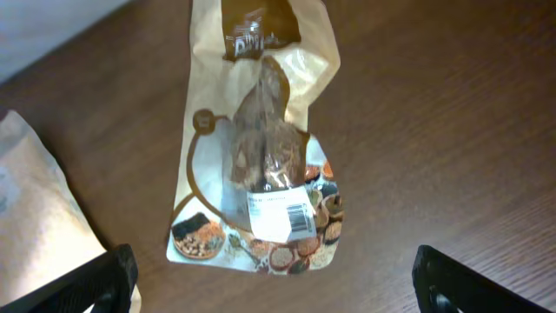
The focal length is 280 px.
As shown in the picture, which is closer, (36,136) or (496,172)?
(496,172)

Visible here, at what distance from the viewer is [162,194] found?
25.2 centimetres

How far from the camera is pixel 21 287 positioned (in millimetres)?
243

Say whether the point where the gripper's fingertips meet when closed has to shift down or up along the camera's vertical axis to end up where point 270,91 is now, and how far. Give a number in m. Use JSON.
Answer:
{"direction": "up", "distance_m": 0.081}

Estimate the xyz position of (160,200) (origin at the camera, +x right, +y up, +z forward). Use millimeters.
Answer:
(-103, -40, 252)

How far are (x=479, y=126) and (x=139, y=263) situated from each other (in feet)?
1.028

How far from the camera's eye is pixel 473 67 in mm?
232

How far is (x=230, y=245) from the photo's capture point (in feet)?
0.772

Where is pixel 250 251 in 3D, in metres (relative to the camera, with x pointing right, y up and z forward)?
(-0.020, -0.077, 0.226)

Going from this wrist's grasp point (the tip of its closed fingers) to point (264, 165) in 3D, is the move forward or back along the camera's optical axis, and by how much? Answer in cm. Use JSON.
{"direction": "forward", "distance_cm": 10.5}

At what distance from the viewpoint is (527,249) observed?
218 mm

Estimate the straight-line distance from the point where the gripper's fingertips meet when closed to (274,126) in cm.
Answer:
12.1

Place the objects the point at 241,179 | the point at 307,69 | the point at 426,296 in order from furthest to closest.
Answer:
the point at 241,179, the point at 307,69, the point at 426,296

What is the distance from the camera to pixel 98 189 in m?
0.259

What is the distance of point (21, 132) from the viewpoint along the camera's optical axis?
25.5 centimetres

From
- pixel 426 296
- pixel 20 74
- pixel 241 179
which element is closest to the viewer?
pixel 426 296

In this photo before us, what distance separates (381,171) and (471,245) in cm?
9.0

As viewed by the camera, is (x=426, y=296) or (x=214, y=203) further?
(x=214, y=203)

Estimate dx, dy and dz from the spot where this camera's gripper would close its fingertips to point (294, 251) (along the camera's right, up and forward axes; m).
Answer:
(0.014, -0.036, 0.112)

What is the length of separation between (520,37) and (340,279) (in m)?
0.248

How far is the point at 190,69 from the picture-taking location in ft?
0.847

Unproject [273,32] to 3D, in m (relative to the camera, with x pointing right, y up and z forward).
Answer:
(-0.002, 0.087, 0.198)

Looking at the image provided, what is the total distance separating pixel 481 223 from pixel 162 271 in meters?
0.270

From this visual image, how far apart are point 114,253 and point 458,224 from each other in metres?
0.242

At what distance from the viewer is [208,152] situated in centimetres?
24.5

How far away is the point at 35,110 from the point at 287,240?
0.273 metres

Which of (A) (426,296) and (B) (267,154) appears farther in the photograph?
(B) (267,154)
